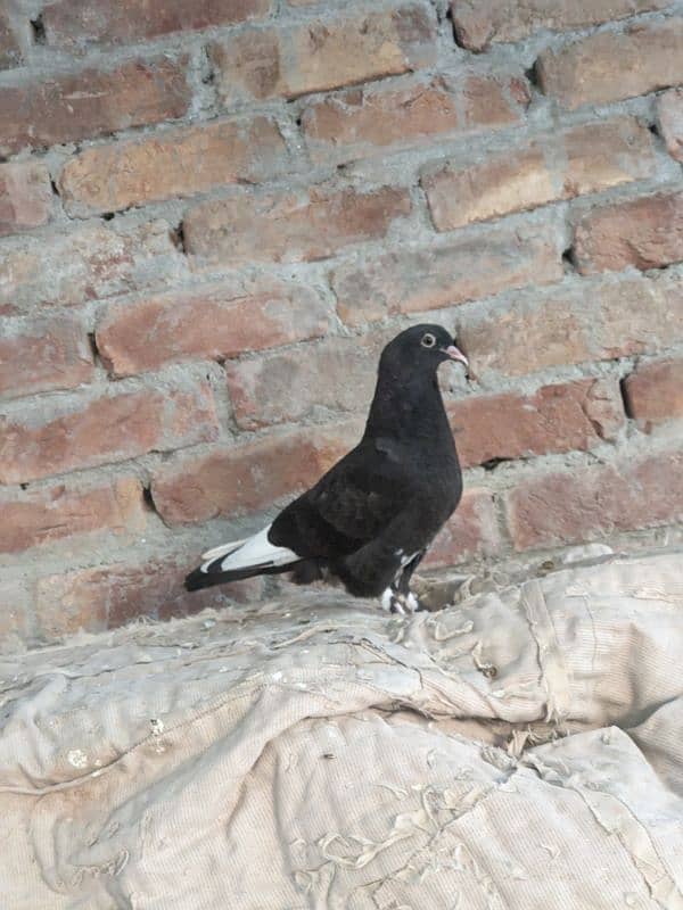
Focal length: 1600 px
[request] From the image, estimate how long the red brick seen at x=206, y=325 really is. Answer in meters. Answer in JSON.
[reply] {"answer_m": 0.21}
